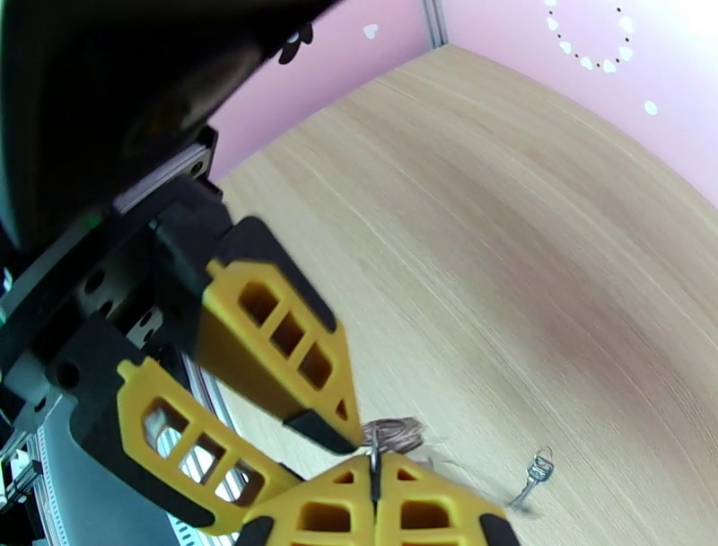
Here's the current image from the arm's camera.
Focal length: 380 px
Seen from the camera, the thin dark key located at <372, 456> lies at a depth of 8.4 cm.
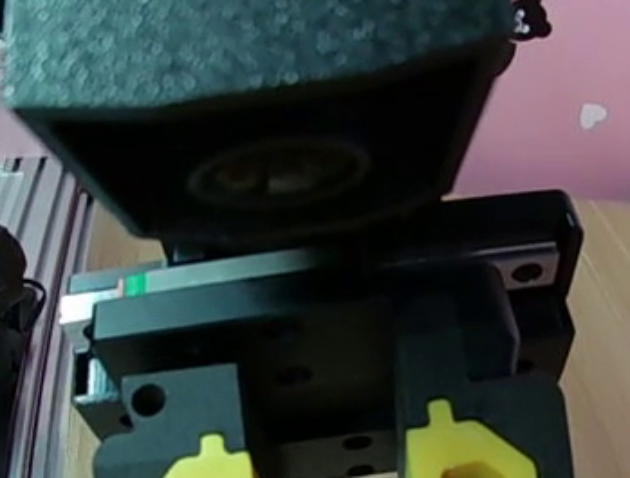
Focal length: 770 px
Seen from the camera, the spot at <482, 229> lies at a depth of 13.8 cm.
